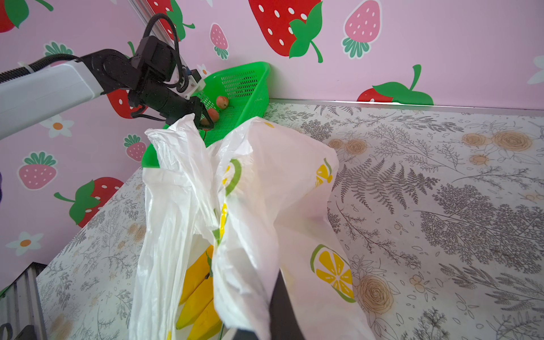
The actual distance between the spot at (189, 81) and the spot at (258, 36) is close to 21.2 centimetres.
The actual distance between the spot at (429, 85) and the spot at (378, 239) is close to 30.8 centimetres.
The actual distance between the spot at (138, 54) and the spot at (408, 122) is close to 55.2 centimetres.
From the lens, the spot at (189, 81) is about 50.5 centimetres away.
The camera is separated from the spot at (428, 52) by 34.0 centimetres.
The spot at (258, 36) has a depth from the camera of 49.9 centimetres.
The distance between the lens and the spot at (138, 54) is 38.3 centimetres.
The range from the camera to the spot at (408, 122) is 37.1 centimetres.
